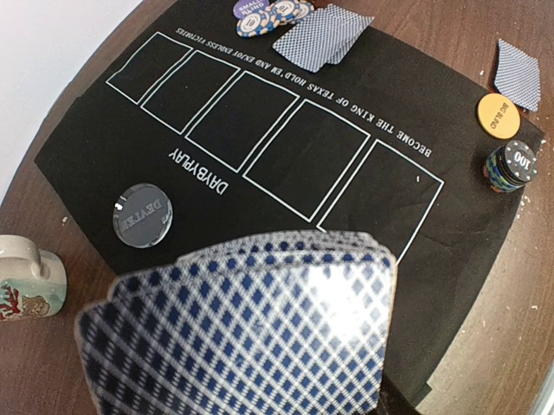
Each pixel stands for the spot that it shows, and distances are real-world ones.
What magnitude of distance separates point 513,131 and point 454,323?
7.63 inches

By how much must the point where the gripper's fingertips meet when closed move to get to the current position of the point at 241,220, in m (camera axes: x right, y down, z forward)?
(-0.038, -0.048, 0.146)

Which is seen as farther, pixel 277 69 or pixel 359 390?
pixel 277 69

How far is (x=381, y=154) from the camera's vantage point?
0.784 ft

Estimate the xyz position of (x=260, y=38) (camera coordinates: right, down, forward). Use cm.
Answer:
(-2.9, -20.3, 28.9)

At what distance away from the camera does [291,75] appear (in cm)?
27.0

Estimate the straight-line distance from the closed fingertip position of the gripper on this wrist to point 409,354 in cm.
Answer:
14.6

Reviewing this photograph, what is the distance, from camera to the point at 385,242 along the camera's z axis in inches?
8.67

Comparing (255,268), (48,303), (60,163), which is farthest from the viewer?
(60,163)

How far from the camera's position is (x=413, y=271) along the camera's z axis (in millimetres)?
211

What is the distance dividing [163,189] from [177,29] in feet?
0.735

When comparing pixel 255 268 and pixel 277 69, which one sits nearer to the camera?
pixel 255 268

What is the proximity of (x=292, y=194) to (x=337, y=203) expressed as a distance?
0.038 m

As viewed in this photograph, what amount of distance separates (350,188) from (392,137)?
2.51 inches

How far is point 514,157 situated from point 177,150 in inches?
12.09

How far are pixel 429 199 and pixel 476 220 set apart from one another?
48 millimetres

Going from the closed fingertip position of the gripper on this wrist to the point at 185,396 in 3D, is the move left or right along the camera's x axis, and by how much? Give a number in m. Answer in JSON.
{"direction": "left", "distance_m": 0.021}

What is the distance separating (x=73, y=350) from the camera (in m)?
0.232

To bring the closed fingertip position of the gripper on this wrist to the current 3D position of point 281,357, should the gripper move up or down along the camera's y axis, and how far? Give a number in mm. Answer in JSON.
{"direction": "up", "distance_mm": 24}

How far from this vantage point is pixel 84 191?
0.263m

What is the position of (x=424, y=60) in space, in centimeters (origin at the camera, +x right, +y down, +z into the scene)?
(14.8, -16.5, 25.6)

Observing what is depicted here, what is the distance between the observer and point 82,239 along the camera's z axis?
0.260 meters

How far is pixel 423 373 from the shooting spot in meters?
0.185

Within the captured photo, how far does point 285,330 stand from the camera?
0.173 ft

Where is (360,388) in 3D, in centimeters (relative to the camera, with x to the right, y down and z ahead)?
(1.8, 4.2, 6.1)

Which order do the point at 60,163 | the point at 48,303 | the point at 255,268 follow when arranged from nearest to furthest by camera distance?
the point at 255,268 < the point at 48,303 < the point at 60,163

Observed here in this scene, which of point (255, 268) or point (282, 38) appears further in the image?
point (282, 38)
